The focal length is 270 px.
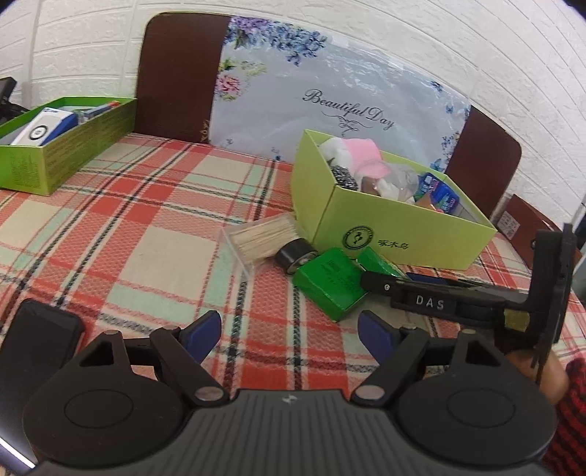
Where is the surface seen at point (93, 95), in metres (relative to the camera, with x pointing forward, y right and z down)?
(0.399, -0.416, -0.327)

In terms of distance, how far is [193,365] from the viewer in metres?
0.072

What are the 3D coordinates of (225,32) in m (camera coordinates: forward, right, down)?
(0.342, -0.108, -0.363)

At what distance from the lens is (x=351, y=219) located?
10.43 inches

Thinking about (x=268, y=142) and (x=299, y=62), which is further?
(x=268, y=142)

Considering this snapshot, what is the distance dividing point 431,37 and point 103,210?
1.966 feet

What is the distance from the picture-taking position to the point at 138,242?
0.783 feet

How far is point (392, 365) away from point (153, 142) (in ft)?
1.637

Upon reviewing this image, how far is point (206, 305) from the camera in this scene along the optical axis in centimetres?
21.3

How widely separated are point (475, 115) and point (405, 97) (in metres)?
0.170

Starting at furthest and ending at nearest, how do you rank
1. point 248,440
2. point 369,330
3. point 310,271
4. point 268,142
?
point 268,142 → point 310,271 → point 369,330 → point 248,440

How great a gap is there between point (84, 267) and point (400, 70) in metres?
0.538

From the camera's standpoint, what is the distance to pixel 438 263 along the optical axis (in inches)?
13.28

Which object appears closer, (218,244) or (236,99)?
(218,244)

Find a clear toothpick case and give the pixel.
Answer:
(262, 240)

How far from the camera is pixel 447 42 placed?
0.341 metres

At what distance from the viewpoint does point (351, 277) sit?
257 mm

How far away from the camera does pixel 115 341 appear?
0.075m
